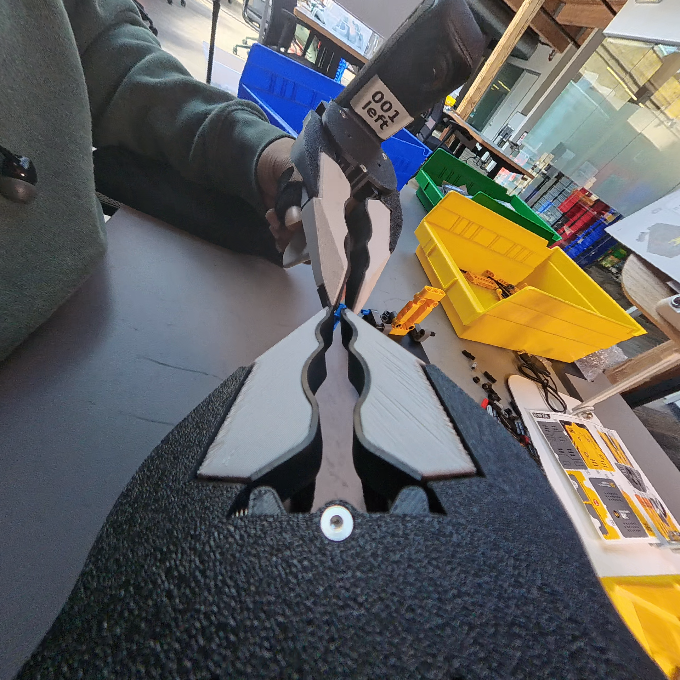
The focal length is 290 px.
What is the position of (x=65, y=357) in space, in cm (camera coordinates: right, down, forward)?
(-15.5, 1.0, 16.2)

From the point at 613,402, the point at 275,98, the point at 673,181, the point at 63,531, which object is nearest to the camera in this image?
the point at 63,531

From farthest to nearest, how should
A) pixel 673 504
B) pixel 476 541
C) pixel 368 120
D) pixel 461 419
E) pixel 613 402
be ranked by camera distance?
pixel 613 402
pixel 673 504
pixel 368 120
pixel 461 419
pixel 476 541

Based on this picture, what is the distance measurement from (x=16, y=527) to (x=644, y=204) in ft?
17.71

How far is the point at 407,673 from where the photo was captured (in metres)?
0.04

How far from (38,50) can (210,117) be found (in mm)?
110

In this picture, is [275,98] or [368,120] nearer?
[368,120]

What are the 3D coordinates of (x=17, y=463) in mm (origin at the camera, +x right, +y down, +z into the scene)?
(-145, 55, 128)

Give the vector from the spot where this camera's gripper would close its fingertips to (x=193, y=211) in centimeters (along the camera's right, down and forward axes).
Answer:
(-13.5, -10.4, 10.9)

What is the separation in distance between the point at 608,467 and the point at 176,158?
1.769ft

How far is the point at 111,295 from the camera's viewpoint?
19.6cm

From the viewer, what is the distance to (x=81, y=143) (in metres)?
0.17

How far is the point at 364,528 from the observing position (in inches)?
2.01

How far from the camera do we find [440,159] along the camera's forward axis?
2.177ft

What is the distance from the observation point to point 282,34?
2293 mm

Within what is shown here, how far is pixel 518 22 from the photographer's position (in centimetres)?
374.5

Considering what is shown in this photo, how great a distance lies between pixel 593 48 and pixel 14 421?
728.1 centimetres

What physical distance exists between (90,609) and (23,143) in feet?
0.66

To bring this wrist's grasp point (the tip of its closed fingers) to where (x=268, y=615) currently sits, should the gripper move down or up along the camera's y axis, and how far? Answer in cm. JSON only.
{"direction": "down", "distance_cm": 5.4}

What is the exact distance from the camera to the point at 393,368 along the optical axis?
0.10 meters

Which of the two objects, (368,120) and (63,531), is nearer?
(63,531)

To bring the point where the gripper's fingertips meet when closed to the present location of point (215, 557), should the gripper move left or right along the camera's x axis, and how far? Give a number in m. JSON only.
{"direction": "left", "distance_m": 0.021}

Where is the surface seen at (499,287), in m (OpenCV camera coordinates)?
(0.297, -0.099, 0.531)

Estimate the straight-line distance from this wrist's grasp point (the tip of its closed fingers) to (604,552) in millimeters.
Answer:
320

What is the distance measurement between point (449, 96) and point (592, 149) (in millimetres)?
2212

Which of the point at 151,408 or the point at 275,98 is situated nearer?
the point at 151,408

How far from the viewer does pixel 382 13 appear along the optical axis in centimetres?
174.6
